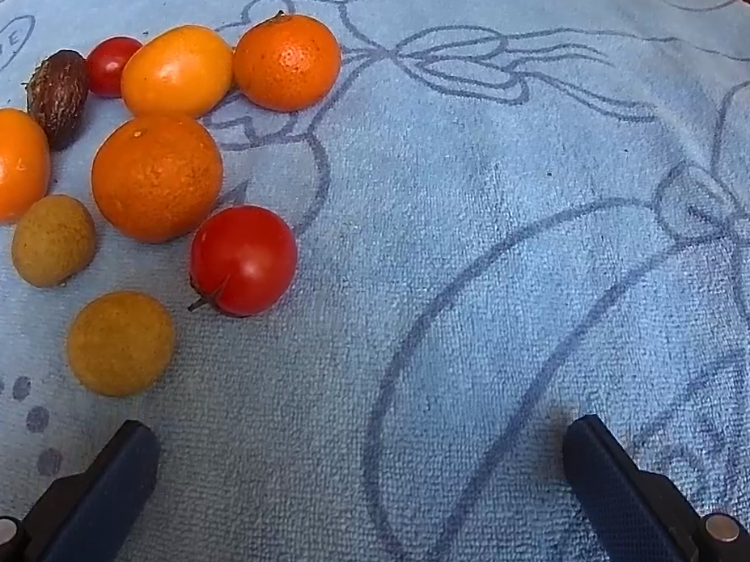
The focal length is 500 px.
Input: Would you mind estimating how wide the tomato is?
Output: 1.1 inches
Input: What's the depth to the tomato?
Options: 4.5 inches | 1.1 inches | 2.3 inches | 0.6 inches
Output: 4.5 inches
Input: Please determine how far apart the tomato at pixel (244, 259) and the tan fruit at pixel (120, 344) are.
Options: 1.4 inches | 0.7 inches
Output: 1.4 inches
